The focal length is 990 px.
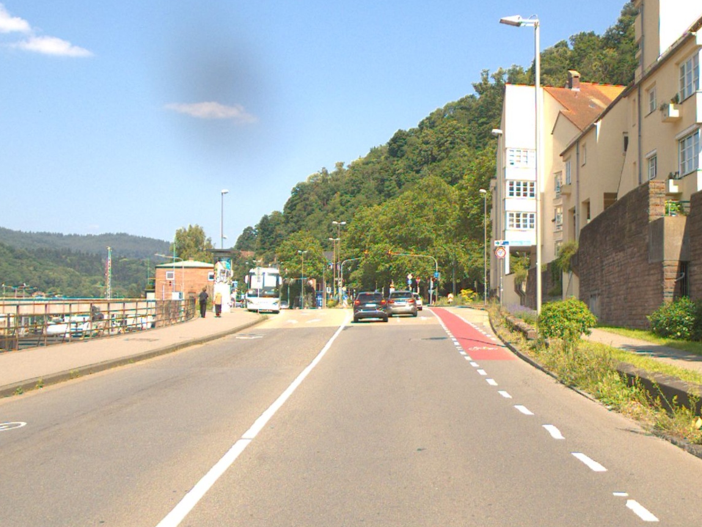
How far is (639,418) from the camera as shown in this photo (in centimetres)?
1234

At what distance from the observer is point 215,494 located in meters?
7.68

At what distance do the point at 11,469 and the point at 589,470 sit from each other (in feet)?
16.8

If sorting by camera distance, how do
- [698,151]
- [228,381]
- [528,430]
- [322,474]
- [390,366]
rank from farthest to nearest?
1. [698,151]
2. [390,366]
3. [228,381]
4. [528,430]
5. [322,474]

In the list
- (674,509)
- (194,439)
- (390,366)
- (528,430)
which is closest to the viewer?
(674,509)

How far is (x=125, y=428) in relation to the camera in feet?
37.6

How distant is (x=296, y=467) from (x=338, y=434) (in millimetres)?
2201

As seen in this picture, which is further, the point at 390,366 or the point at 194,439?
the point at 390,366

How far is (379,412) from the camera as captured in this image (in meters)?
13.0

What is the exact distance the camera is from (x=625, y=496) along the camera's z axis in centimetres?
768

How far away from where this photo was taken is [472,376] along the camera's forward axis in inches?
718

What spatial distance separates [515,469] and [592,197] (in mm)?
44856

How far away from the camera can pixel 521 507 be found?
7172 millimetres

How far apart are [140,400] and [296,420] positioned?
3601 millimetres

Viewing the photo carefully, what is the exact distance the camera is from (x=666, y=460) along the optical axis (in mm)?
9489

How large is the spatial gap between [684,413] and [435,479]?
4357 mm

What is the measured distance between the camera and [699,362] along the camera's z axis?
17.6 metres

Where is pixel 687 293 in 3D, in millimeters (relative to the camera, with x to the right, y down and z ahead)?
(9476, 794, 27339)

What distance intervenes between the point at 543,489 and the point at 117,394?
9617 millimetres

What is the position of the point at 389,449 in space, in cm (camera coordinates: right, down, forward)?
(39, 180, 995)

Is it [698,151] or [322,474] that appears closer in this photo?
[322,474]

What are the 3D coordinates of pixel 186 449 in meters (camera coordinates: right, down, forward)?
(-1.62, 1.74, 9.76)

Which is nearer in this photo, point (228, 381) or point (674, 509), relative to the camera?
point (674, 509)
